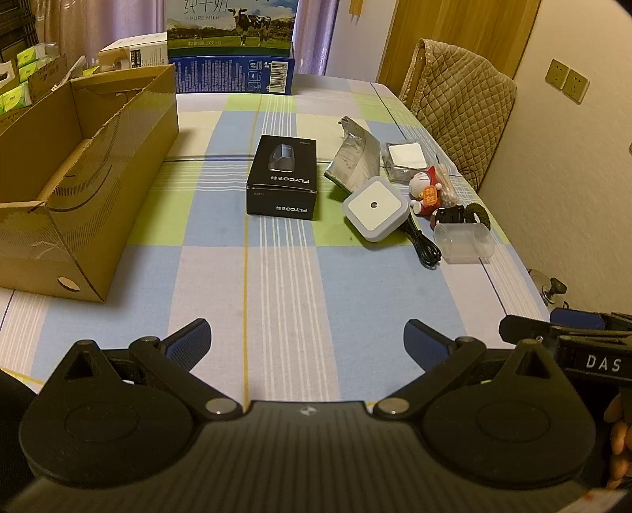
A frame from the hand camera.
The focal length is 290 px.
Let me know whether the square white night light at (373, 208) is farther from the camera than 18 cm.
Yes.
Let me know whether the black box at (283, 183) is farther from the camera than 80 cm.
No.
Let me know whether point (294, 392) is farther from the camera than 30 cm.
No.
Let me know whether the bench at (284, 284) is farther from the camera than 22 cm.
Yes.
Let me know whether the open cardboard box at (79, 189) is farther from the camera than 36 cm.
No.
